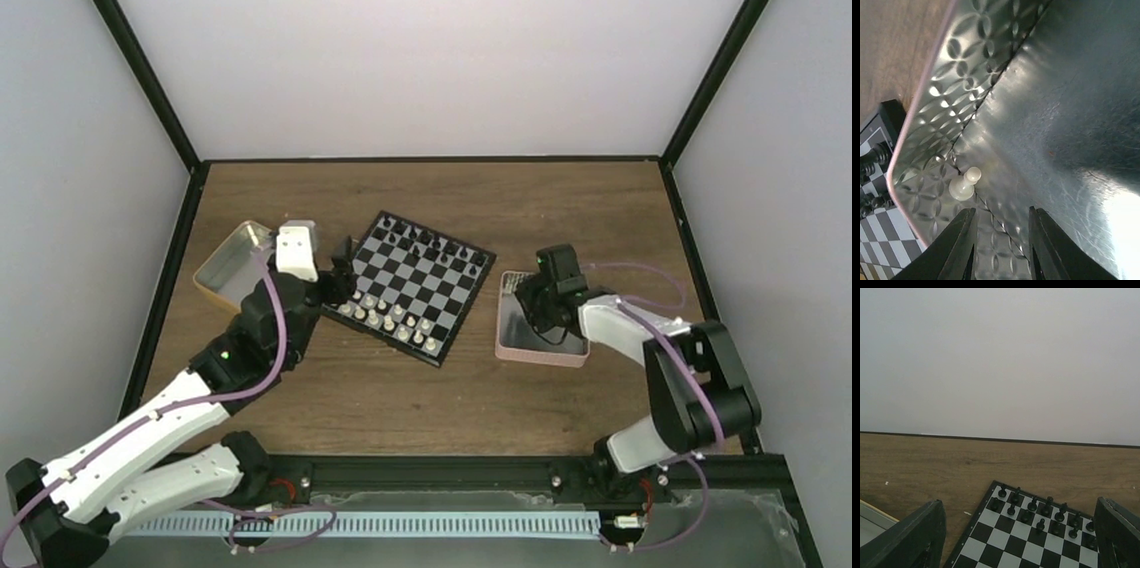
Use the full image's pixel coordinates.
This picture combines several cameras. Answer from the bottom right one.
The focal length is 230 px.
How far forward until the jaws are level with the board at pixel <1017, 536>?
21.7 cm

